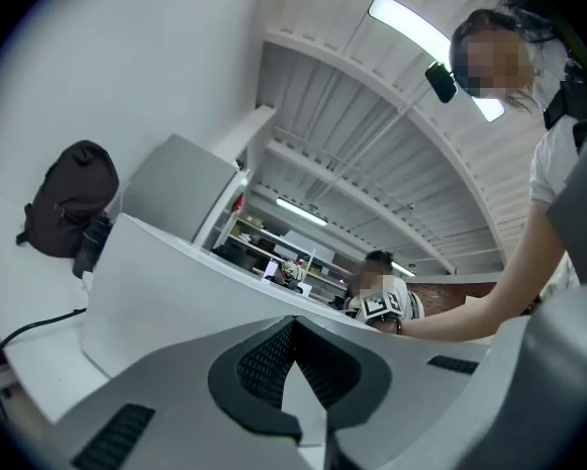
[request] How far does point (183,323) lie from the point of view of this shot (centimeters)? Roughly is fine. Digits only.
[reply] 14
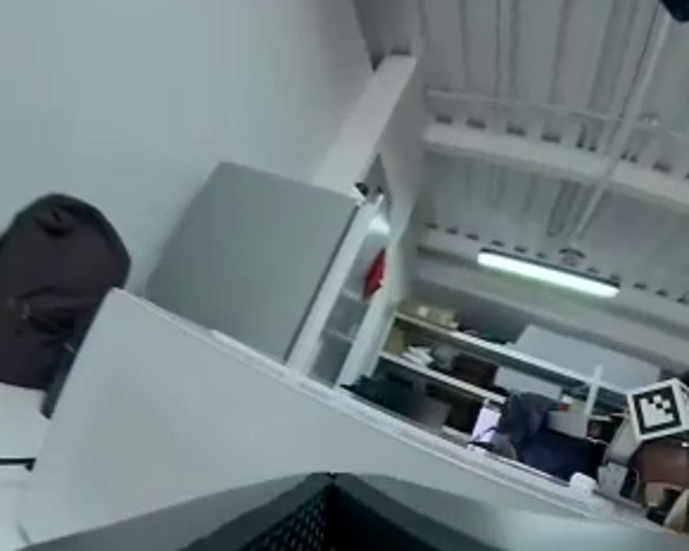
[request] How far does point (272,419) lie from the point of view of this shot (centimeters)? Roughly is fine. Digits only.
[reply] 19
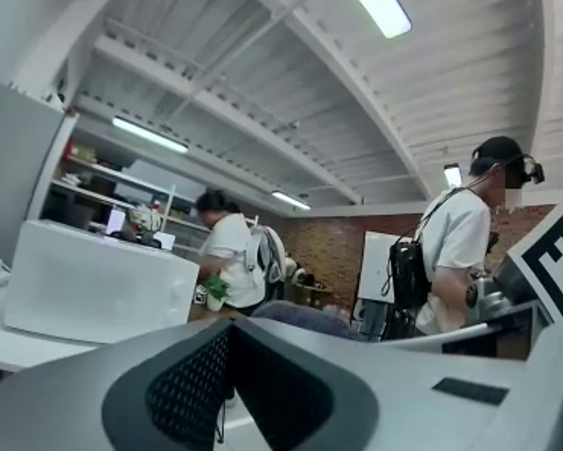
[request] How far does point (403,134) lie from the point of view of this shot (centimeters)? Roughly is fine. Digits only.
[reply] 287
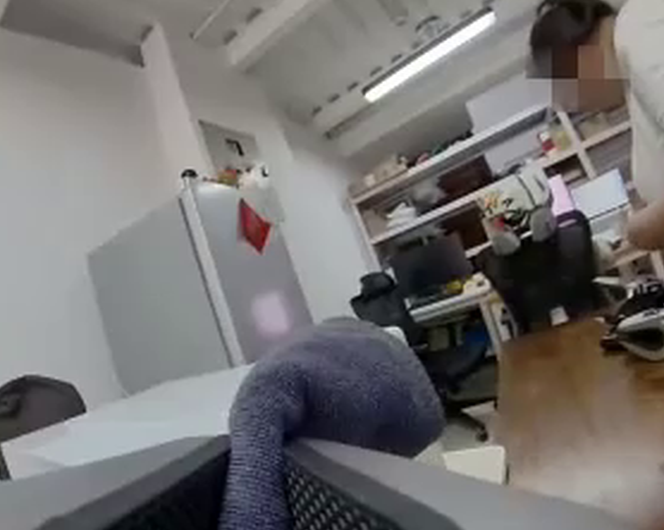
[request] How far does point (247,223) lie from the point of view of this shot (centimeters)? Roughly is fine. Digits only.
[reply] 112
